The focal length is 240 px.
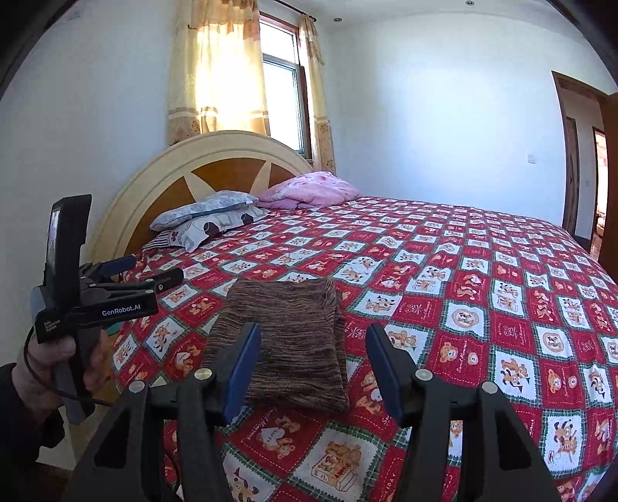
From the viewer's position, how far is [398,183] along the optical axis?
1.942m

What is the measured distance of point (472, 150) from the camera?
1.461 metres

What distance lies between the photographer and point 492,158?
137.7 centimetres

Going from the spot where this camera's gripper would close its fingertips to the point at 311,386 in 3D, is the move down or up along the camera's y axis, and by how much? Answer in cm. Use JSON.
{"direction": "down", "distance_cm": 10.0}

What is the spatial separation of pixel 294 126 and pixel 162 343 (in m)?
1.886

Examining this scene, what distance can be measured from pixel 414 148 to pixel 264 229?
63.88 inches

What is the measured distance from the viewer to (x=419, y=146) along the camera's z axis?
172.4 centimetres

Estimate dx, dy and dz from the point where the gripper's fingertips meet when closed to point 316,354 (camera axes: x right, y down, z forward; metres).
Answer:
(0.005, 0.072, 0.137)

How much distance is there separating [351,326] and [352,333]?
0.044ft

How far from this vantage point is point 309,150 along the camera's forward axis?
71.55 inches

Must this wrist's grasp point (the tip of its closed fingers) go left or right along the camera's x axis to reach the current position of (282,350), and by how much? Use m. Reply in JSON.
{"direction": "left", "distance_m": 0.036}

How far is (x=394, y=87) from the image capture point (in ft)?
5.263

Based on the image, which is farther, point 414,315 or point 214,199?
point 214,199

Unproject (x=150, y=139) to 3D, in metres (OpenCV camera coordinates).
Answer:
(-0.835, -0.646, 0.884)

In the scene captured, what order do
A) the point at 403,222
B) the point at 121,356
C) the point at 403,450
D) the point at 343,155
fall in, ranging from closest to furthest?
the point at 403,450 → the point at 121,356 → the point at 403,222 → the point at 343,155

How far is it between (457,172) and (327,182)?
47.16 inches

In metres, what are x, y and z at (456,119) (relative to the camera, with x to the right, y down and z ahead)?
(1.242, -1.235, 1.435)

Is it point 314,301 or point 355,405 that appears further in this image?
point 314,301

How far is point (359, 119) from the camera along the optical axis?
1.910m

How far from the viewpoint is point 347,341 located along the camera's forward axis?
1.056 ft

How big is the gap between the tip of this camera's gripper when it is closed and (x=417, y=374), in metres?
0.067

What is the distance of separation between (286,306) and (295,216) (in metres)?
0.823

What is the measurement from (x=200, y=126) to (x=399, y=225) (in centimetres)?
118.9

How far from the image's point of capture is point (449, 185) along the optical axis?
1.688 m

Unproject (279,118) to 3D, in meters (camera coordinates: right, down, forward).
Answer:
(-0.240, -1.119, 1.550)

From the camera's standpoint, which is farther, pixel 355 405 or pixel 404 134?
pixel 404 134

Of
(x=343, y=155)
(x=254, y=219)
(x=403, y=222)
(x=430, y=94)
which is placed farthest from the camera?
(x=343, y=155)
